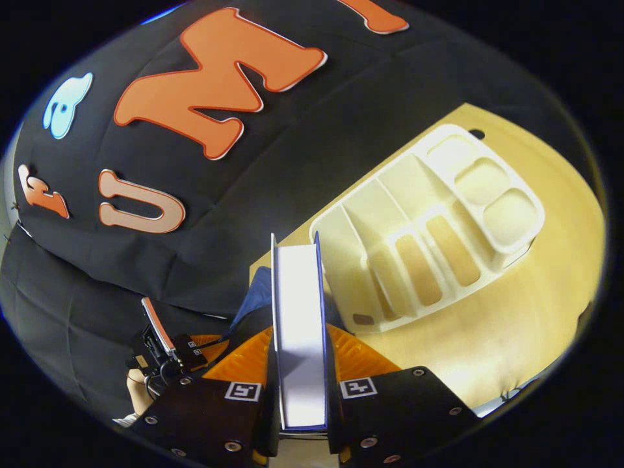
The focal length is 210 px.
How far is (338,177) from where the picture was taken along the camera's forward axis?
1.881 ft

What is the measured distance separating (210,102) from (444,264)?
1.876ft

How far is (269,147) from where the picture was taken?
424 mm

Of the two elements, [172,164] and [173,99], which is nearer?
[173,99]

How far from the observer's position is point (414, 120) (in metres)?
0.45

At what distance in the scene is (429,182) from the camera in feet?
1.09

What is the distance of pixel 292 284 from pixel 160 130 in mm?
436

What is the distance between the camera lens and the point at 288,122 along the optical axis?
38.2 centimetres

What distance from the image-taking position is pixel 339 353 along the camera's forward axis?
9.7 centimetres

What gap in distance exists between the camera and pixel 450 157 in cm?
25.4

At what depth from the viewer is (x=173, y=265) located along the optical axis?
678 mm

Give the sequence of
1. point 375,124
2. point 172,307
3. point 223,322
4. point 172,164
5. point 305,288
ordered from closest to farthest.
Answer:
1. point 305,288
2. point 172,164
3. point 375,124
4. point 172,307
5. point 223,322

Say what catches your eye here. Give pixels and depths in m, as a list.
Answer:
- bookshelf [427,227]: 0.401 m
- schoolbag [258,296]: 0.548 m

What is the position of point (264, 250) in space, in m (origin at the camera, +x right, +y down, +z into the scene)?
(-0.183, 0.072, 0.786)

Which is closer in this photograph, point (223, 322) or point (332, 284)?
point (332, 284)

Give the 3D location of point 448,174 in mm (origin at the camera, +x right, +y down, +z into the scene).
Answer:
(206, -100, 251)

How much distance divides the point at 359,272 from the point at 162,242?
648mm

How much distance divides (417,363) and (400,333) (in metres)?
0.09
